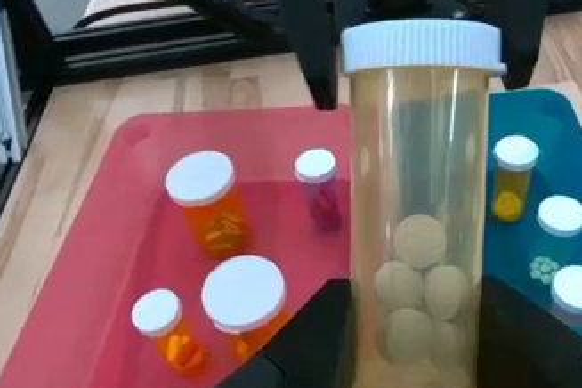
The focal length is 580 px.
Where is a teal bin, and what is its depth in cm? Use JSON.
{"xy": [531, 113], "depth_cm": 41.8}
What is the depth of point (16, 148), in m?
0.524
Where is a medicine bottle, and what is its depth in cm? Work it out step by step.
Pixel: (203, 175)
Edge pixels: (185, 213), (239, 195)
Apparent span = sqrt((239 - 185)^2 + (213 - 195)^2) = 57 px
Real span: about 3.9 cm
Depth = focal length * real span / apparent span = 580 * 3.9 / 57 = 39.7 cm
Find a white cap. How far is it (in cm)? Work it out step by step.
Pixel: (412, 41)
Edge pixels: (342, 45), (500, 47)
Apparent span = sqrt((500 - 342)^2 + (47 - 45)^2) = 158 px
Real span: about 2.6 cm
Depth = focal length * real span / apparent span = 580 * 2.6 / 158 = 9.5 cm
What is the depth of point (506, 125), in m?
0.427
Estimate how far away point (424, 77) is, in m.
0.093
